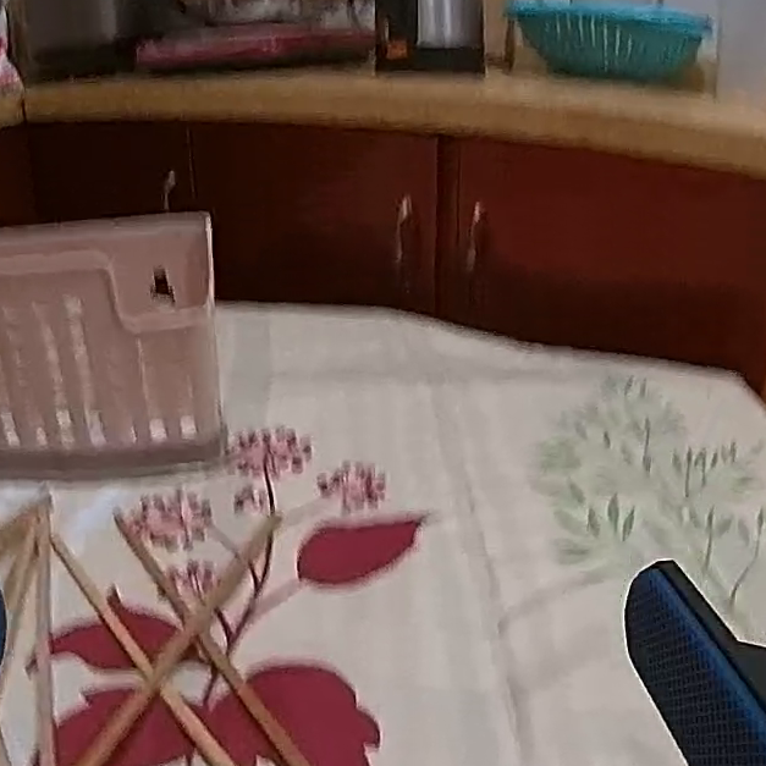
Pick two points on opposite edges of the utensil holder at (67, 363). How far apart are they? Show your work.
Physical size: about 15.8 cm
Opposite edges: (54, 225), (77, 477)
Apparent size = sqrt((77 - 54)^2 + (477 - 225)^2) = 253 px
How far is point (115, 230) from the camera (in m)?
0.446
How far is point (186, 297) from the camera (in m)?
0.466
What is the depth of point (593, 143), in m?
0.661
